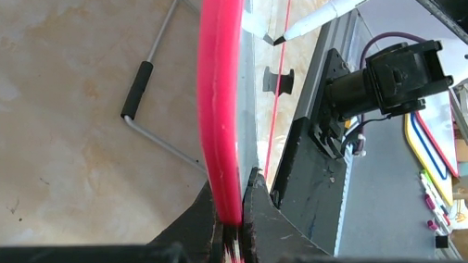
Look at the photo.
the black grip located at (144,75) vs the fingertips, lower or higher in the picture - higher
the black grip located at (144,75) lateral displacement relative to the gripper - left 7.4 cm
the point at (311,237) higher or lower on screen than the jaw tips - lower
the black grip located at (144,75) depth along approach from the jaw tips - 14.6 cm
